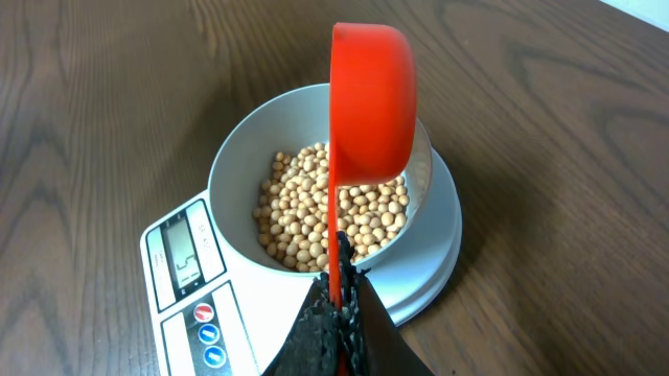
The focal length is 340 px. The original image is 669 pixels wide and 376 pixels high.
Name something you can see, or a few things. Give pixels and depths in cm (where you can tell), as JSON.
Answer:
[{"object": "scoop", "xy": [372, 99], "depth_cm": 10.4}, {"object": "bowl", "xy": [240, 157], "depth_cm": 20.7}, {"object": "beans", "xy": [321, 209]}]

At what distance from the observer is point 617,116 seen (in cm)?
25.3

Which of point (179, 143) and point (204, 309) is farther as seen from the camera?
point (179, 143)

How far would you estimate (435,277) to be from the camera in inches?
7.42

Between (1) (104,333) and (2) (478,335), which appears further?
(1) (104,333)

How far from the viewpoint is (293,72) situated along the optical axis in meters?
0.353

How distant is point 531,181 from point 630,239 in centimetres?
6.5

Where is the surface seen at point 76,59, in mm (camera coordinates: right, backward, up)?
(-347, -459, 174)

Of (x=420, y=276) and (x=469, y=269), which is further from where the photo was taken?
(x=469, y=269)

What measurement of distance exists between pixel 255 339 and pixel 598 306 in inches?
7.82

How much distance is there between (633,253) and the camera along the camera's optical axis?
7.99 inches

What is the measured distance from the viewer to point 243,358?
0.642ft

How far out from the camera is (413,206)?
18.7 centimetres

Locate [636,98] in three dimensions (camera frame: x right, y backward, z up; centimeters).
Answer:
(23.4, -25.8, 6.7)

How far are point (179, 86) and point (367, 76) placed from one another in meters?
0.338

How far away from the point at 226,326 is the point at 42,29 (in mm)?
602

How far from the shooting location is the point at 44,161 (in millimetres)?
358

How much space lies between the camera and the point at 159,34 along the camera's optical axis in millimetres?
447
